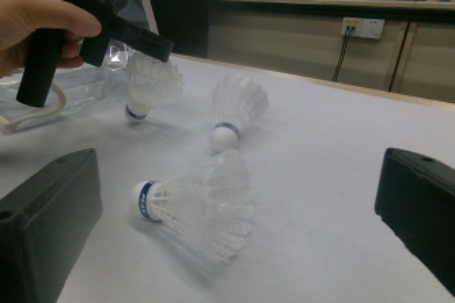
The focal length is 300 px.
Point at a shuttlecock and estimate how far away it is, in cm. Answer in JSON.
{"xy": [151, 84], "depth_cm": 30.9}
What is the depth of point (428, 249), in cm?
7.7
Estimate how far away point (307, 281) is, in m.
0.16
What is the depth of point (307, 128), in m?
0.33
